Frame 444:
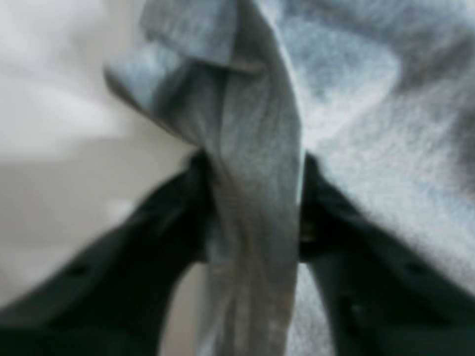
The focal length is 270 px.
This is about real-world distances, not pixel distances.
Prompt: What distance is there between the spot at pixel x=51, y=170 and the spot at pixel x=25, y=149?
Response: 1.4 cm

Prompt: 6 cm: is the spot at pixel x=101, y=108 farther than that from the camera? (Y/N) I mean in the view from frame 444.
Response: Y

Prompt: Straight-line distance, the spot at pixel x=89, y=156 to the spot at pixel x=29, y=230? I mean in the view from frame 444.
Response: 4.5 cm

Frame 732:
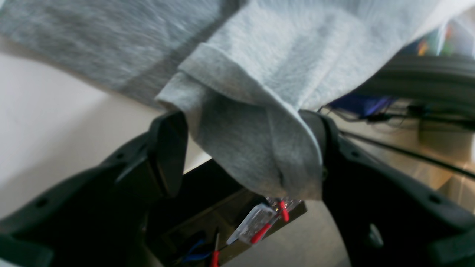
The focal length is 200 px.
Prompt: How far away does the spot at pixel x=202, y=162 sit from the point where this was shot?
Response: 20.0 cm

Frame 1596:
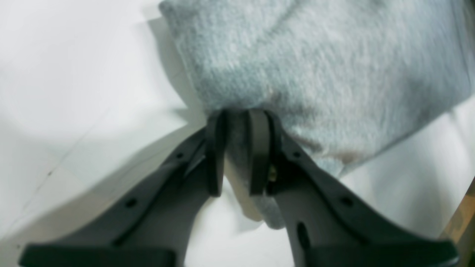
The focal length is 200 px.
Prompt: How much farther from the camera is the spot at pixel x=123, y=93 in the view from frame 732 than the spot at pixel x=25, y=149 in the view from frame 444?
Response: 4.0 cm

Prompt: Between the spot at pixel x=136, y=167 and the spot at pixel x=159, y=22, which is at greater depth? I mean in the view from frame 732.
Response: The spot at pixel x=159, y=22

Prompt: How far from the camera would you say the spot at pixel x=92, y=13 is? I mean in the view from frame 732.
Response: 14.4 cm

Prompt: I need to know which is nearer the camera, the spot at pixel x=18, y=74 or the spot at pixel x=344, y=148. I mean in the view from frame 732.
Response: The spot at pixel x=344, y=148

